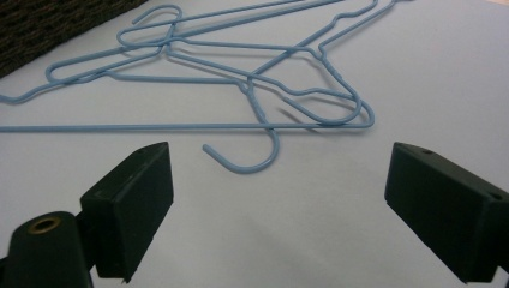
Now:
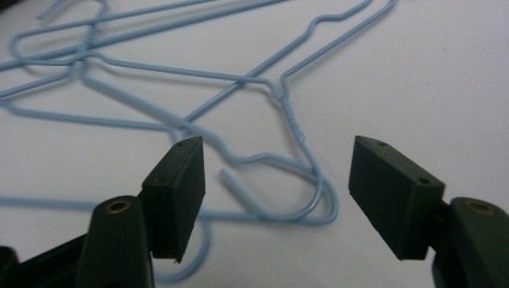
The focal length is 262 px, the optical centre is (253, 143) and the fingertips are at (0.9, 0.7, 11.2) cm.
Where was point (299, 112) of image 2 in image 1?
[334, 65]
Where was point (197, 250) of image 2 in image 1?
[269, 151]
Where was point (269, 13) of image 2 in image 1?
[302, 14]
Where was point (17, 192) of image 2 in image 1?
[124, 124]
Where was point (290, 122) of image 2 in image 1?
[329, 70]
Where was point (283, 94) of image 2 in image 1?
[322, 54]
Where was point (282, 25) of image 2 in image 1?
[313, 20]
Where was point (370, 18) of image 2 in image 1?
[377, 12]
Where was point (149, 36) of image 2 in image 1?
[216, 29]
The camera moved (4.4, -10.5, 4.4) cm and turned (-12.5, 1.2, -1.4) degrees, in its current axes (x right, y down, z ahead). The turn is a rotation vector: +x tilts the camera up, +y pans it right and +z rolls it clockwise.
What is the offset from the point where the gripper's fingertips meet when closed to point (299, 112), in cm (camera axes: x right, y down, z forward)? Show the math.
In image 1: (334, 65)
Lens distortion: small
Corrected for the turn = (334, 65) rotated by (12.5, -1.2, 1.4) degrees = (338, 0)
Disparity in y = 0 - 112 = -112 px
Pixels from centre = 0 - 143 = -143 px
Depth = (focal length × move down - pixels from centre × move ahead) / disparity = (262 × (-10.5) - (-143) × 4.4) / (-112) = (-2751 - (-629.2)) / (-112) = -2121.8 / (-112) = 18.9 cm
Right of the camera = (x - centre x) × depth / focal length = (299 - 253) × 18.9 / 262 = 3.3 cm
Down from the camera = (y - centre y) × depth / focal length = (112 - 143) × 18.9 / 262 = -2.2 cm
Offset = (right, down, depth) - fingertips = (3.3, -2.2, 18.9) - (0.9, 0.7, 11.2) = (2.4, -2.9, 7.7) cm
Would the fingertips close on that exact spot? no
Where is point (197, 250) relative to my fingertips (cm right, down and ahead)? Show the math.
In image 1: (269, 151)
Lens distortion: small
Corrected for the turn = (269, 151) rotated by (12.5, -1.2, 1.4) degrees = (264, 94)
Disparity in y = 94 - 250 = -156 px
Pixels from centre = 94 - 143 = -49 px
Depth = (focal length × move down - pixels from centre × move ahead) / disparity = (262 × (-10.5) - (-49) × 4.4) / (-156) = (-2751 - (-215.6)) / (-156) = -2535.4 / (-156) = 16.3 cm
Right of the camera = (x - centre x) × depth / focal length = (197 - 253) × 16.3 / 262 = -3.5 cm
Down from the camera = (y - centre y) × depth / focal length = (250 - 143) × 16.3 / 262 = 6.7 cm
Offset = (right, down, depth) - fingertips = (-3.5, 6.7, 16.3) - (0.9, 0.7, 11.2) = (-4.4, 6.0, 5.1) cm
Would the fingertips close on that exact spot? no
